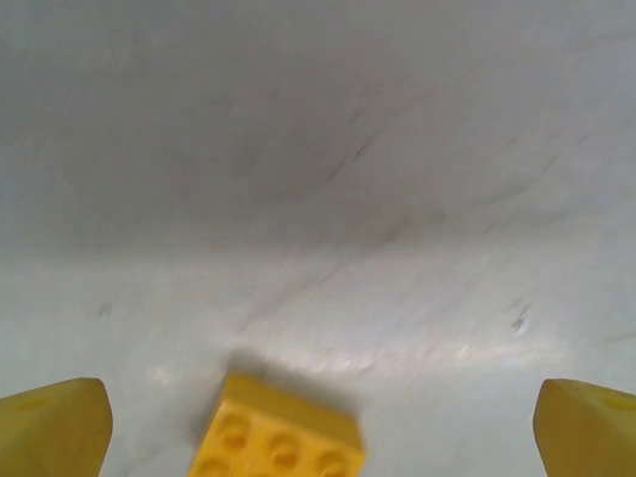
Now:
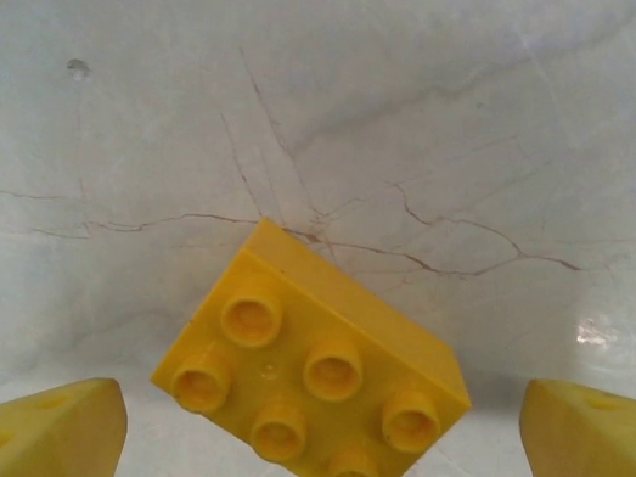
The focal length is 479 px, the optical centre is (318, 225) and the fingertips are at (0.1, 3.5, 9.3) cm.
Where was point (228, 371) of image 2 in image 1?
[228, 473]
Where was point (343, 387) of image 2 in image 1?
[293, 467]
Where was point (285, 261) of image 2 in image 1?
[251, 399]
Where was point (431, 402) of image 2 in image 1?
[342, 466]
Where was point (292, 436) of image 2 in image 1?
out of view
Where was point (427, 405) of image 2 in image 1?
[339, 468]
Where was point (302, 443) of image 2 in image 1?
out of view
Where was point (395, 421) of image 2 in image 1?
out of view
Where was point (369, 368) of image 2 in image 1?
[305, 453]
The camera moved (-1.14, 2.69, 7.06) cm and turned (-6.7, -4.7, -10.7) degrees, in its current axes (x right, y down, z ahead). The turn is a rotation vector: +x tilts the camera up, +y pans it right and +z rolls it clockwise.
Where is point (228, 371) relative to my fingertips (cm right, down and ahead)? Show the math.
Match in image 1: (228, 473)
Lens distortion: small, but the parallax is too slight for a reliable depth
Estimated depth ≈ 8.0 cm
Right of the camera = (x - centre x) × depth / focal length = (228 - 318) × 8.0 / 479 = -1.5 cm
Down from the camera = (y - centre y) × depth / focal length = (371 - 225) × 8.0 / 479 = 2.4 cm
From the fingertips = (right, down, depth) - fingertips = (-1.5, 2.4, 8.0) - (0.1, 3.5, 9.3) = (-1.6, -1.1, -1.3) cm
Is that point where the fingertips would close? maybe
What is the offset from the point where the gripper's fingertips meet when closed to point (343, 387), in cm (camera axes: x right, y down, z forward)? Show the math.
Match in image 1: (293, 467)
Lens distortion: small
Without the rotation = (293, 467) rotated by (6.7, 4.7, 10.7) degrees = (295, 395)
Parallax in x = 295 - 343 = -48 px
Pixels from centre = 295 - 318 = -23 px
Depth = (focal length × move right - pixels from centre × move ahead) / parallax = (479 × (-1.14) - (-23) × 7.06) / (-48) = (-546.06 - (-162.38)) / (-48) = -383.68 / (-48) = 8.0 cm
Right of the camera = (x - centre x) × depth / focal length = (343 - 318) × 8.0 / 479 = 0.4 cm
Down from the camera = (y - centre y) × depth / focal length = (387 - 225) × 8.0 / 479 = 2.7 cm
From the fingertips = (right, down, depth) - fingertips = (0.4, 2.7, 8.0) - (0.1, 3.5, 9.3) = (0.3, -0.8, -1.3) cm
Is that point where the fingertips would close? maybe
